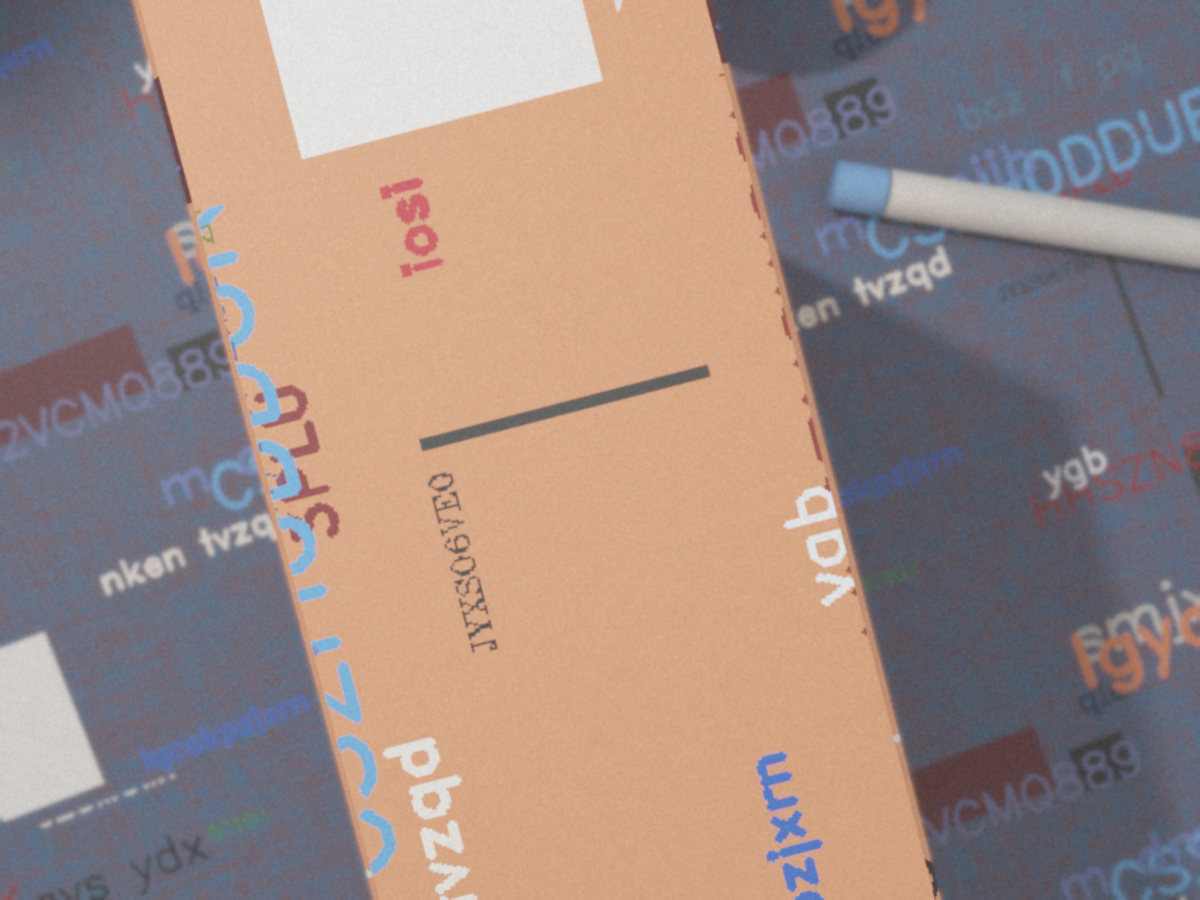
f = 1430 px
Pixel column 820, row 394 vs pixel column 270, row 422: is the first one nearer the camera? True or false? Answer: False.
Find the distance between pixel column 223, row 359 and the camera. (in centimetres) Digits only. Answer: 36.9
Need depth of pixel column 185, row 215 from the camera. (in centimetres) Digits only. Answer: 36.8
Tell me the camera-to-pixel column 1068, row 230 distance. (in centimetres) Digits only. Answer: 35.6
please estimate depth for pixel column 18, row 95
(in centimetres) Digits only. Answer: 36.7
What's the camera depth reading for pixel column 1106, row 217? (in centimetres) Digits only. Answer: 35.6
